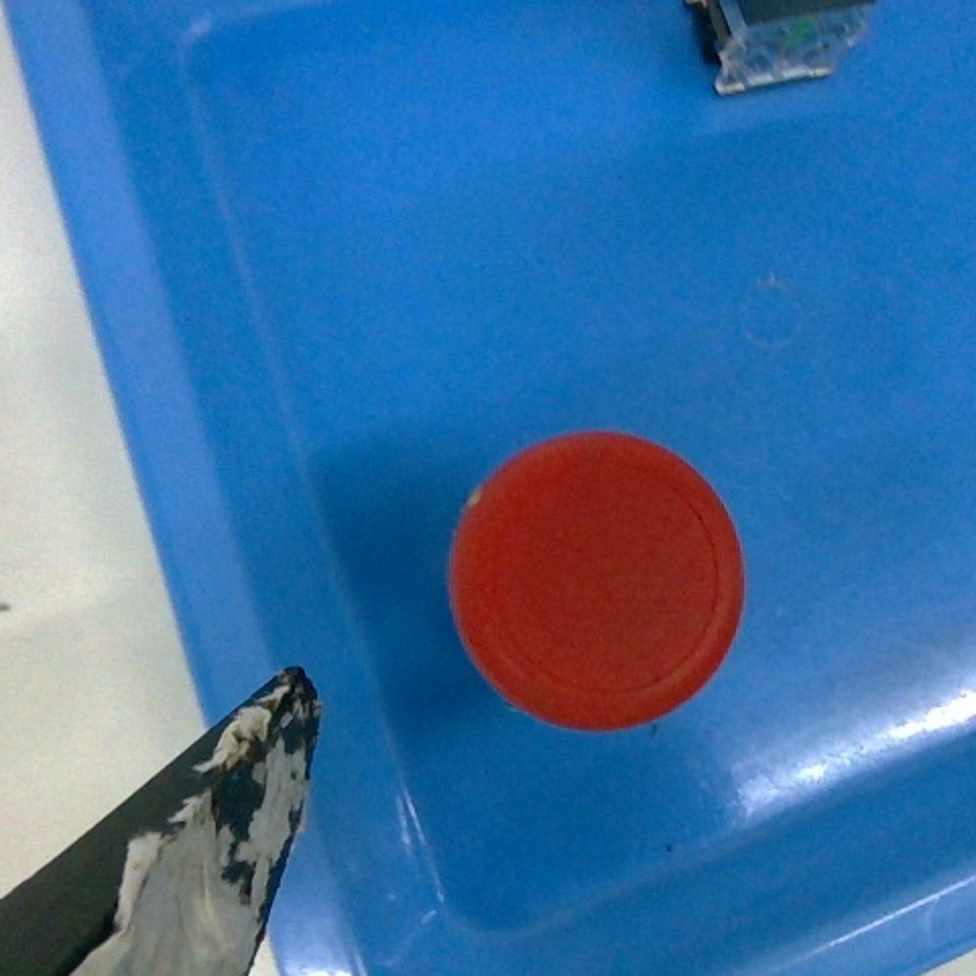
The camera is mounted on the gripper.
What's the minimum gripper opening that fits around the red button in cm?

3.8 centimeters

How far is the shallow blue tray away from the red button in cm?

13.6 centimeters

Quick one: depth of the shallow blue tray in cm?

20.1 centimeters

